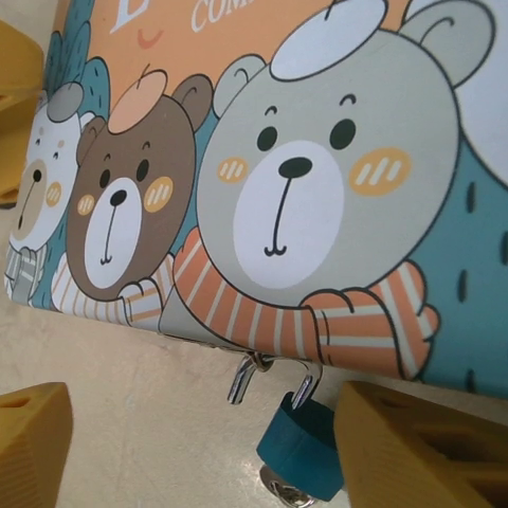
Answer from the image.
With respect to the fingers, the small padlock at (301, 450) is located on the right.
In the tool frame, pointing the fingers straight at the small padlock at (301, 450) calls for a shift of 2.6 cm right and 2.4 cm down.
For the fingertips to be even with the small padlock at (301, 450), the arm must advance 0.6 cm.
